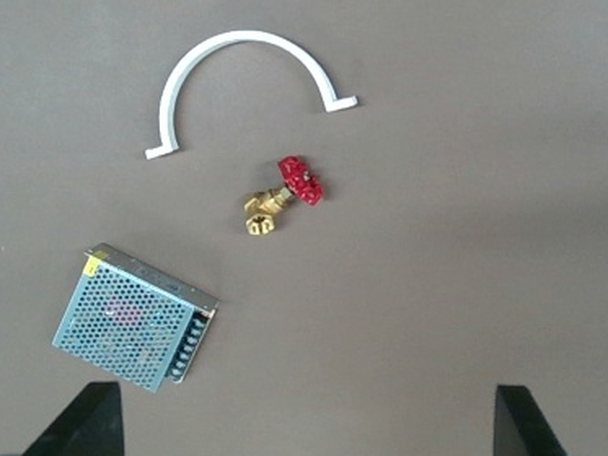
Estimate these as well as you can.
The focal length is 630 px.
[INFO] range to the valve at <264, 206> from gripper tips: 0.421 metres
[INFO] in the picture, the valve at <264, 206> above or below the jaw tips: above
